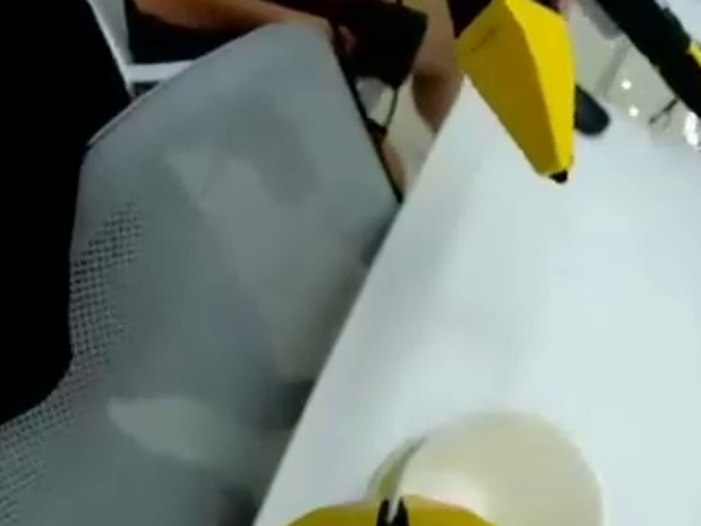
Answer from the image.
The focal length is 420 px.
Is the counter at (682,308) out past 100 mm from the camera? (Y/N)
Y.
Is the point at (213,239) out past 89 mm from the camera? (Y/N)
Y.
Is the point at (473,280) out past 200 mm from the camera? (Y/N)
Y.
